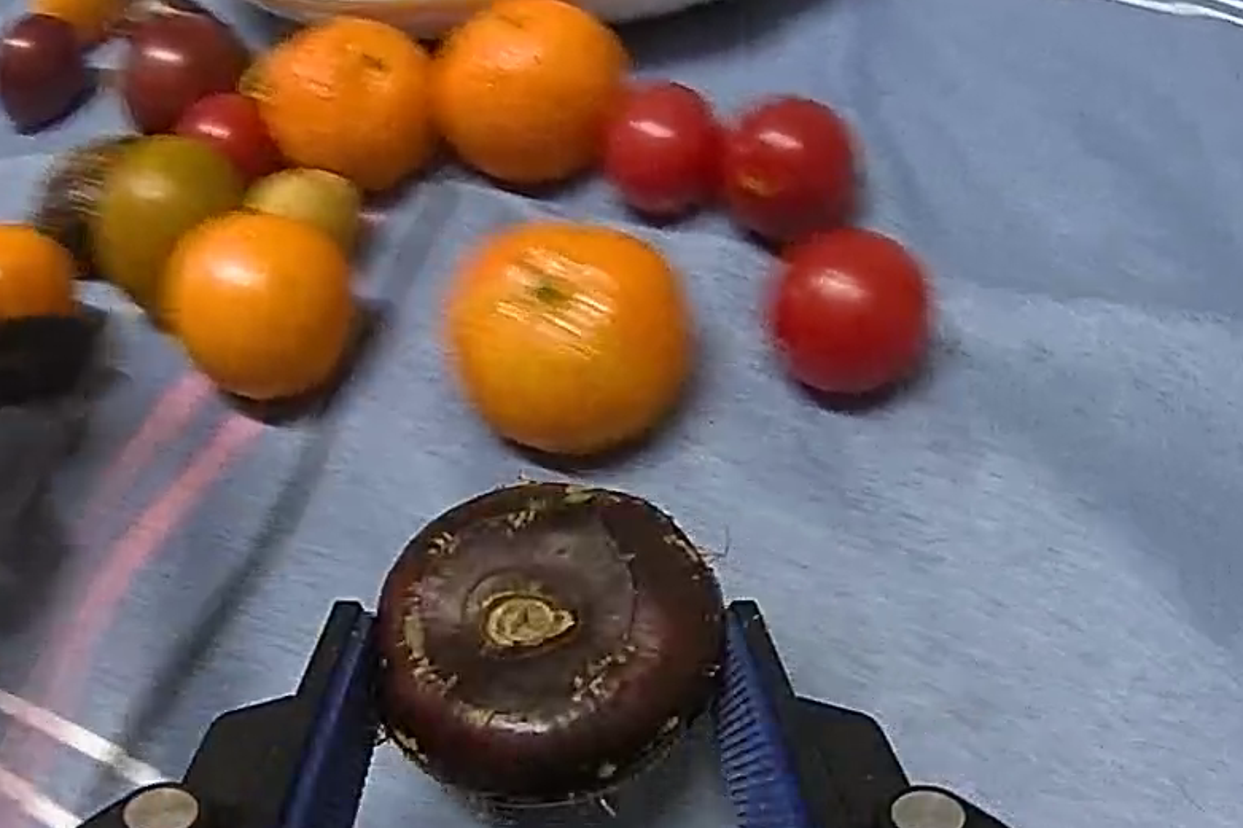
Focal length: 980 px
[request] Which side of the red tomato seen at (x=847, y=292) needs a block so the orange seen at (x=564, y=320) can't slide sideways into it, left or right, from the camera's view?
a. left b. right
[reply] a
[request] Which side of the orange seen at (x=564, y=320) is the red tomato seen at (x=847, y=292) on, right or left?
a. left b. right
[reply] b
